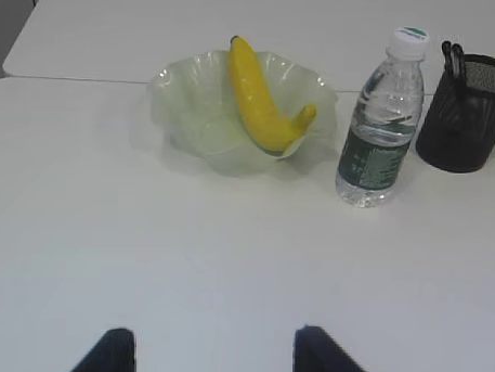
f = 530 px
The side offset from the fingertips to the bottle works out to 6.3 inches to the right.
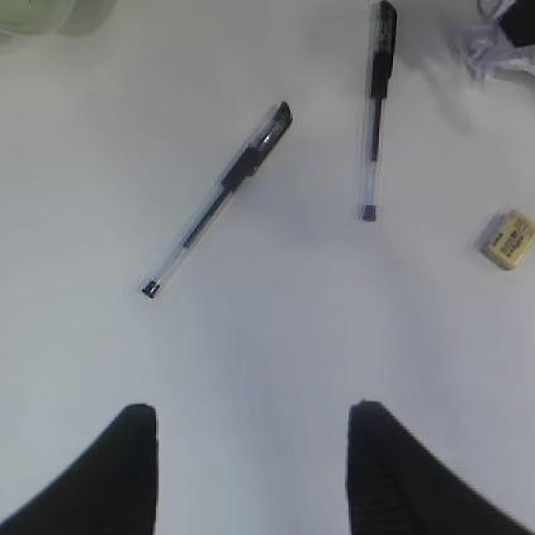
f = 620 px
The side offset from the fingertips to the pen at pixel x=265, y=140 works out to 0.4 inches to the right.
